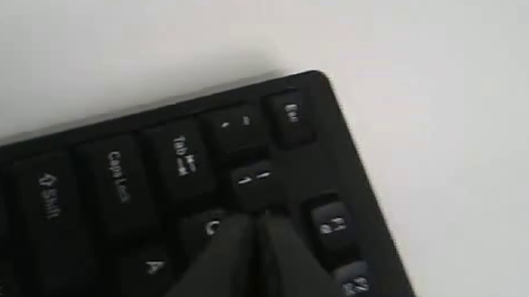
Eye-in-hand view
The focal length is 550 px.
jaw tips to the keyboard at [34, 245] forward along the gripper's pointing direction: 27 mm
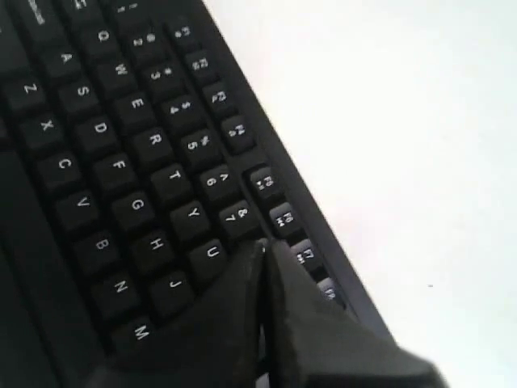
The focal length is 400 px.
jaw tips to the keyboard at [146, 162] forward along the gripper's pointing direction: 65 mm
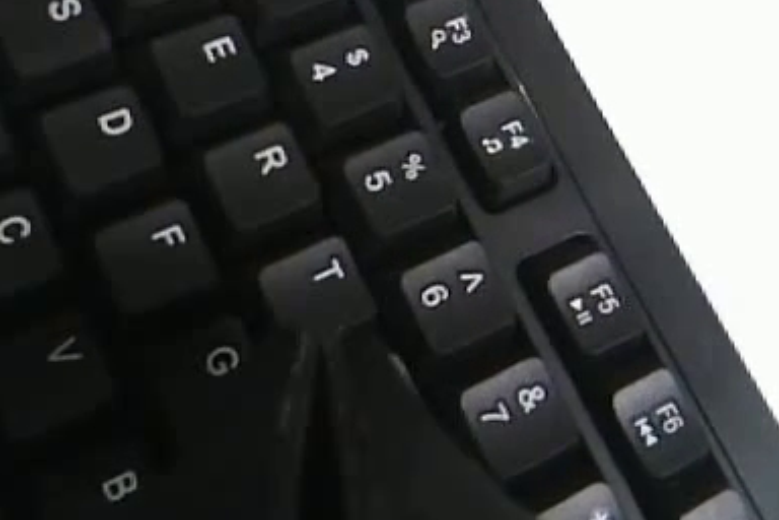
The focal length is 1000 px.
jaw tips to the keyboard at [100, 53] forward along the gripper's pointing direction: 44 mm
